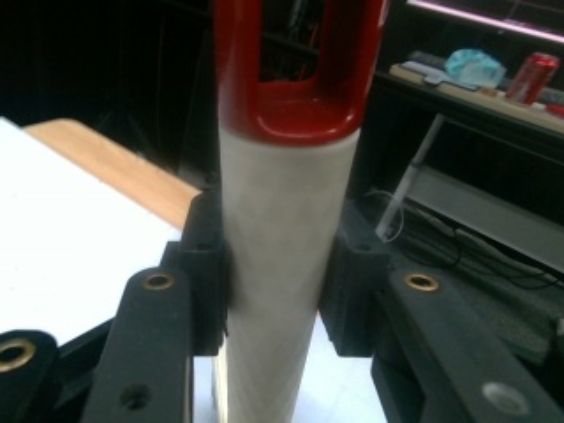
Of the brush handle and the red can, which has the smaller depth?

The brush handle.

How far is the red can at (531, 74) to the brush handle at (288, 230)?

43.0 inches.

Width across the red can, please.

2.6 inches.

